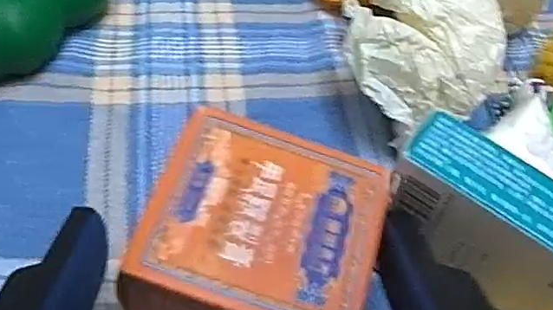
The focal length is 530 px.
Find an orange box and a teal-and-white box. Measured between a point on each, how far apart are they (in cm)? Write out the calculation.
Orange box: at (249, 260), depth ~ 9.9 cm
Teal-and-white box: at (547, 256), depth ~ 9.8 cm
Gap in the image plane ~ 6.5 cm
Depth gap = 9.9 - 9.8 = 0.1 cm
Distance = sqrt(gap in the image plane**2 + depth gap**2) = sqrt(6.5**2 + 0.1**2) = 6.5 cm
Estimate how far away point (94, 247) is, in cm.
10.6
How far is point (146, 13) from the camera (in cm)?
20.3
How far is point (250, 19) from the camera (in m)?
0.207
